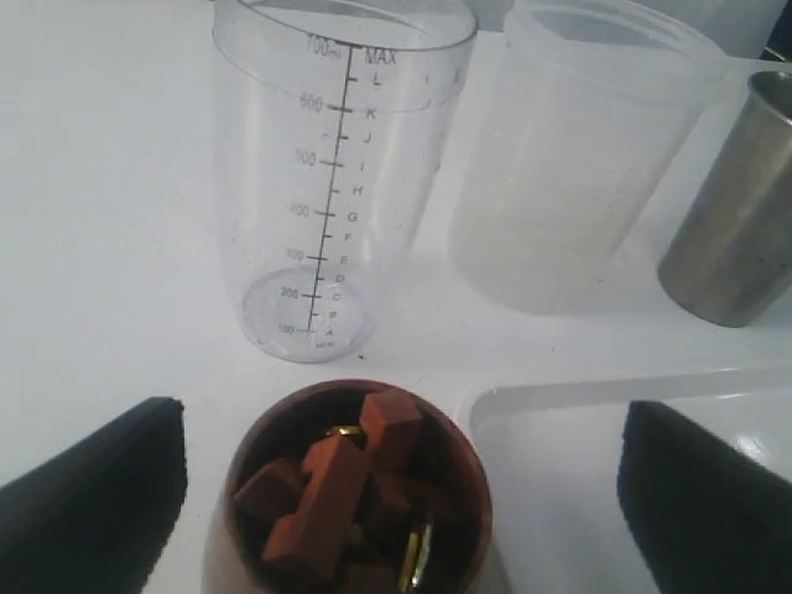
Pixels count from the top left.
**Does a tool sliding straight from the frosted tumbler located at 582,161 to the squat brown-gold cup located at 359,495 move toward the image's right edge?**
no

**Would shifting the gripper slightly leftward, as seen by the camera, bring it nearer to the frosted tumbler located at 582,161?**
no

